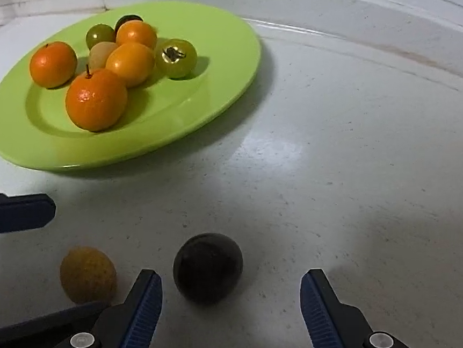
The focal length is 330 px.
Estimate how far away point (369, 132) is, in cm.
19.4
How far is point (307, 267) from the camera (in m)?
0.143
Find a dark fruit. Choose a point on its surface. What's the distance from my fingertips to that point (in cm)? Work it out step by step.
Where the fingertips would meet: pixel (233, 278), depth ≈ 12.9 cm
Dark fruit: pixel (209, 263), depth ≈ 12.0 cm
Forward = object depth - fingertip depth = 12.0 - 12.9 = -0.9 cm
Right of the fingertips ≈ -0.9 cm
Down from the fingertips ≈ -0.8 cm
Distance = √(forward² + right² + down²) = √((-0.9)² + (-0.9)² + (-0.8)²) = 1.5 cm
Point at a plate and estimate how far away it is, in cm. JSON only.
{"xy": [30, 129], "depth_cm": 19.3}
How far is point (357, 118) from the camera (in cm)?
20.2
